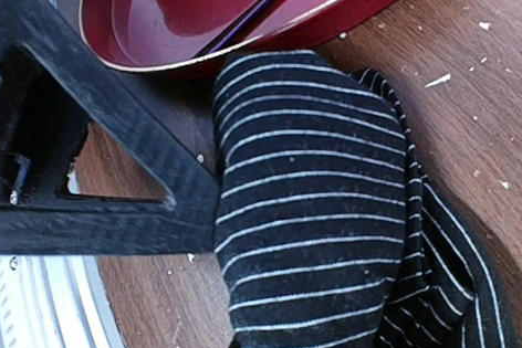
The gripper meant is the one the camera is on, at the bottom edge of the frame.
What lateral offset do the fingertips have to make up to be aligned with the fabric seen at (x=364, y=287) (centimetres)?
right by 1.3 centimetres
